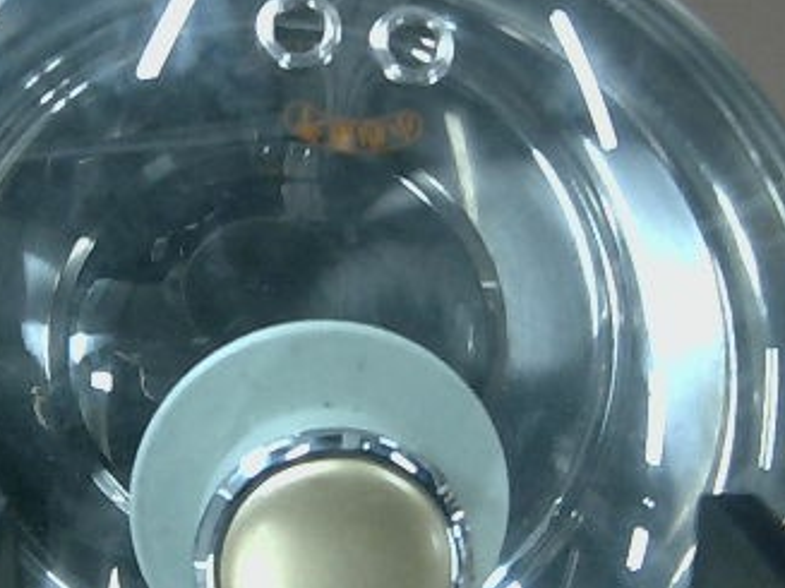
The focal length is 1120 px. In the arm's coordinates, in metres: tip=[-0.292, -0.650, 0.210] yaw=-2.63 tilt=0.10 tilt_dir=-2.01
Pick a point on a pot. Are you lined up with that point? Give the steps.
Pot: at (356, 404)
Spot straight below the gripper: (338, 487)
Error right in the picture ≈ 0.004 m
Error up in the picture ≈ 0.009 m
Picture right, in the arm's axes = (cos(yaw), sin(yaw)) = (cos(-2.63), sin(-2.63)) = (-0.872, -0.490)
Picture up, in the arm's axes = (-sin(yaw), cos(yaw)) = (0.490, -0.872)
Move = error right × picture right + error up × picture up = 0.004 × (-0.872, -0.490) + 0.009 × (0.490, -0.872) = (0.001, -0.010) m
New position = tip + move = (-0.292, -0.650) + (0.001, -0.010) = (-0.291, -0.660) m
Distance to move = √(0.001² + (-0.010)²) = 0.010 m
Lined up (within 0.02 m)? 0.010 < 0.02, so yes
